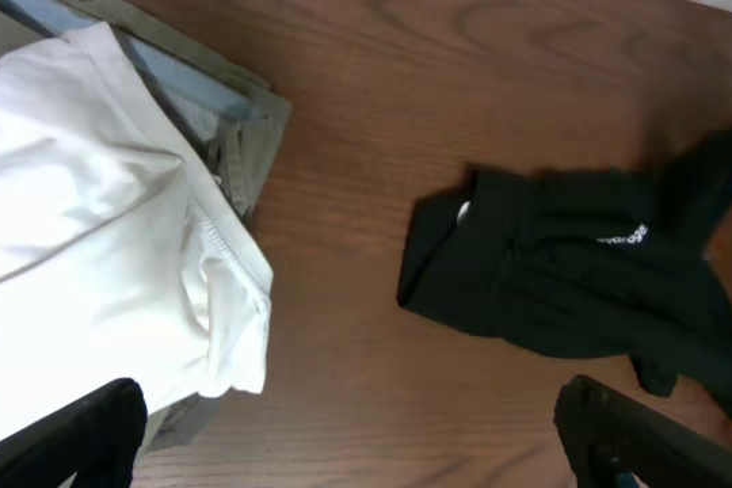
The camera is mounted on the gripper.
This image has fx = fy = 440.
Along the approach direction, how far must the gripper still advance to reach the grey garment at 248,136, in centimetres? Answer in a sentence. The forward distance from the fingertips along the approach axis to the grey garment at 248,136 is 20.2 centimetres.
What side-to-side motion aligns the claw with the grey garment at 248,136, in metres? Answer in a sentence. Laterally, the grey garment at 248,136 lies away from the gripper tips by 0.064 metres left.
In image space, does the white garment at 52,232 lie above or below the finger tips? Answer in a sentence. In the picture, the white garment at 52,232 is above the finger tips.
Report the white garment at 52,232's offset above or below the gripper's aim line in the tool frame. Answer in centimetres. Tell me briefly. Go 2.2 centimetres down.
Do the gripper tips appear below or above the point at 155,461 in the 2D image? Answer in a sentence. In the 2D image, the gripper tips are above the point at 155,461.
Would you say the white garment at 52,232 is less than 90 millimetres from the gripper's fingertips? no
